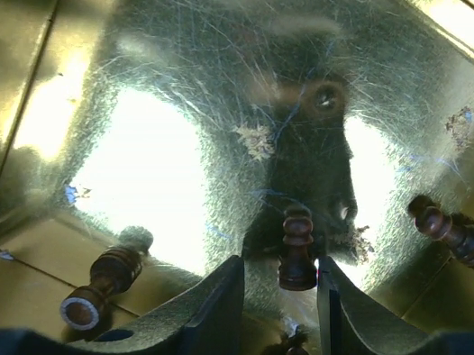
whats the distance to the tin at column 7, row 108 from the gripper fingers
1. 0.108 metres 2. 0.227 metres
1
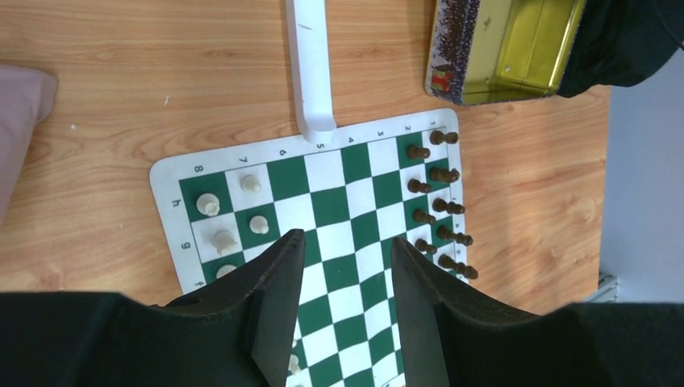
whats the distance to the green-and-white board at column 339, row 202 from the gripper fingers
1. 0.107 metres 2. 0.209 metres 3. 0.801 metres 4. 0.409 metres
2
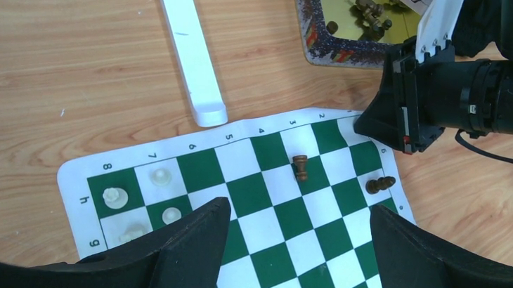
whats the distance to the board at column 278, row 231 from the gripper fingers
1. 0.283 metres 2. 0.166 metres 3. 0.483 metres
2
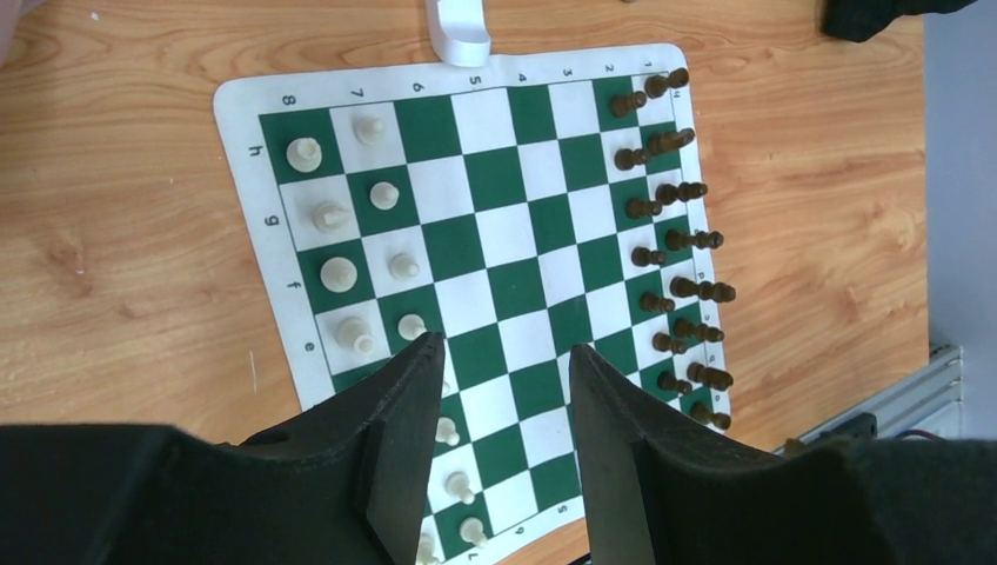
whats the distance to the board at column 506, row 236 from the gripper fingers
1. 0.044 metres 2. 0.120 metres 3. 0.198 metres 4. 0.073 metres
3
